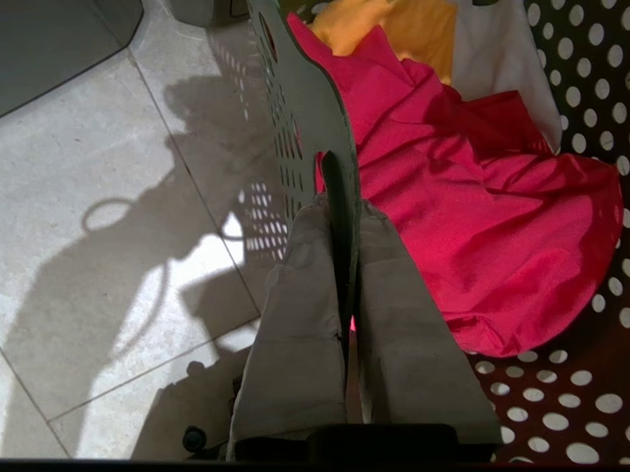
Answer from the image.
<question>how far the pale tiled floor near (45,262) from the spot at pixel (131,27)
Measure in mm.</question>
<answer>353 mm</answer>
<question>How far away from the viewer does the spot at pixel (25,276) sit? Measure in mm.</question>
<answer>600 mm</answer>
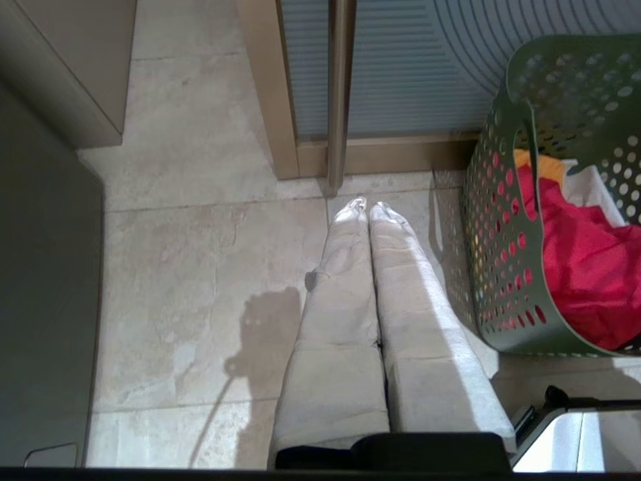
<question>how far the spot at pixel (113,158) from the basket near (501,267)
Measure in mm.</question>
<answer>750 mm</answer>
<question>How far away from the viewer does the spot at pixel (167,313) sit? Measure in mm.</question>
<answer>793 mm</answer>
